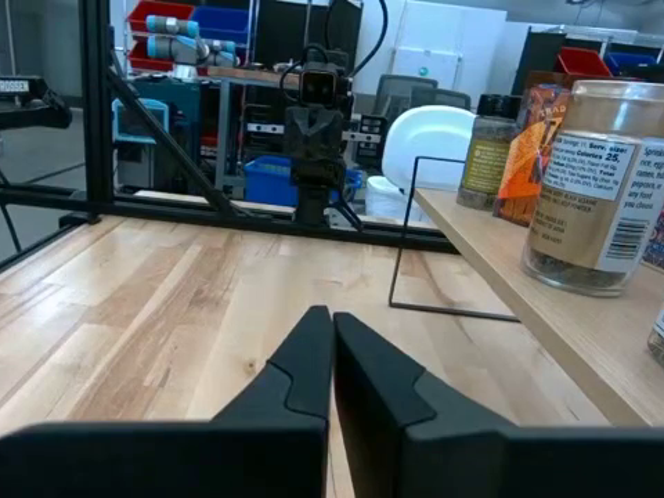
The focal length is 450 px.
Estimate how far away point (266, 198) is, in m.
2.19
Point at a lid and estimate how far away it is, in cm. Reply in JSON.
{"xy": [498, 105], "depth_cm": 40.8}
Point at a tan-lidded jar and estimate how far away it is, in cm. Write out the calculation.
Location: (630, 119)
Edge pixels: (573, 289), (643, 83)
Size in the image = √((643 - 573)² + (289 - 83)²) = 218 px
Actual size ≈ 10.8 cm
Depth = focal length · actual size / size in the image = 450 · 10.8 / 218 = 22.3 cm
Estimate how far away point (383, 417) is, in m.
0.07
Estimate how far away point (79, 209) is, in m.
0.77
